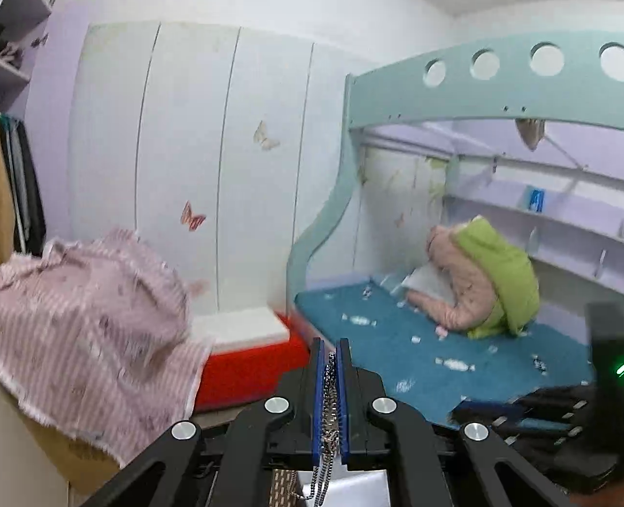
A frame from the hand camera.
Input: What is the Euclidean distance between the point at (419, 30) and the point at (405, 270) (metres)?
Output: 1.73m
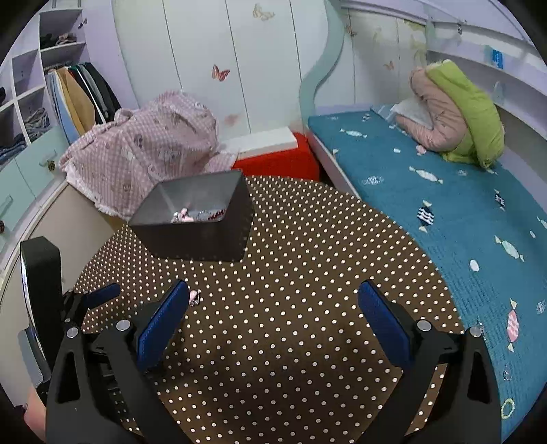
Input: What is the Euclidean distance between the point at (196, 250) and the point at (378, 79) (metres)?
Output: 1.68m
